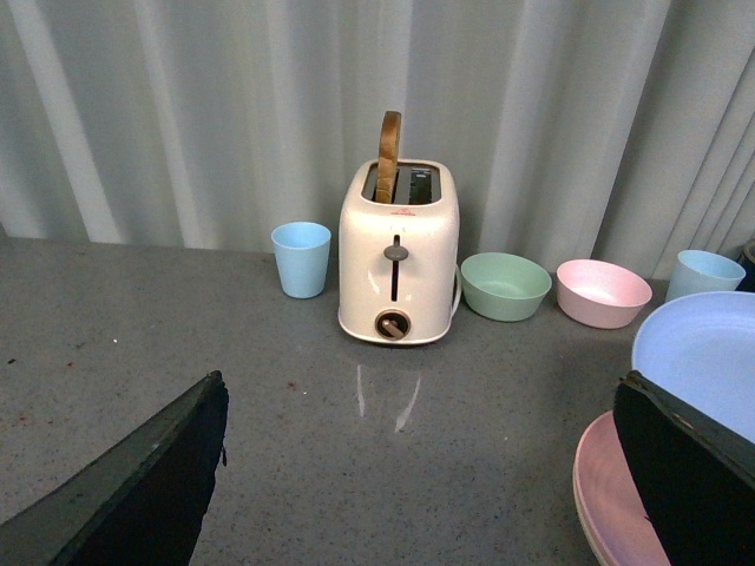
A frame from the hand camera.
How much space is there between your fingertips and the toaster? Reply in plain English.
roughly 16 inches

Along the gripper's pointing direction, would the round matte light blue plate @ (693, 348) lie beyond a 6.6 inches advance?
yes

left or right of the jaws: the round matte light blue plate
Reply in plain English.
Pretty sure it's right.

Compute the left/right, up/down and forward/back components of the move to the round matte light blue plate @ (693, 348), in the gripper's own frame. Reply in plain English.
Shift 10 inches right, 7 inches down and 10 inches forward.

